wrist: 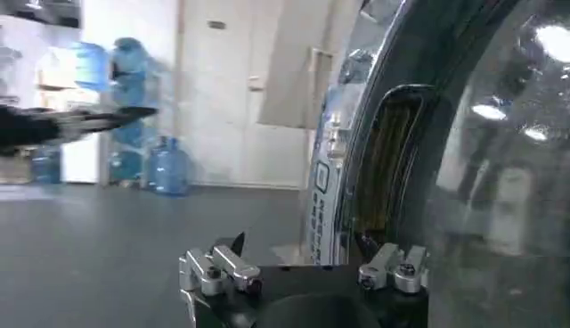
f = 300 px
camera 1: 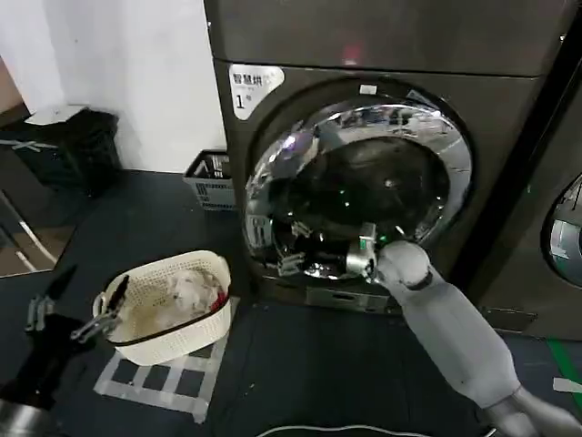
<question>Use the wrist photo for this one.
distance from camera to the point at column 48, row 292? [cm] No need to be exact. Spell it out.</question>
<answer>Eighty-seven centimetres</answer>
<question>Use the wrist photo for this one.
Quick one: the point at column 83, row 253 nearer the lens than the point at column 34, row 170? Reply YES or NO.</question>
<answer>YES</answer>
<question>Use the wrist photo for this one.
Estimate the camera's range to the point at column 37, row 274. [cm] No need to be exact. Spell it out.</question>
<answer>Ninety-six centimetres</answer>
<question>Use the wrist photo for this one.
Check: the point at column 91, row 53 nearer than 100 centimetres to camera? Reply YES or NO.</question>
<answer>NO</answer>
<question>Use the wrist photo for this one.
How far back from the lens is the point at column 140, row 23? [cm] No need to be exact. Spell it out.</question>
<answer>Two hundred twenty-nine centimetres</answer>
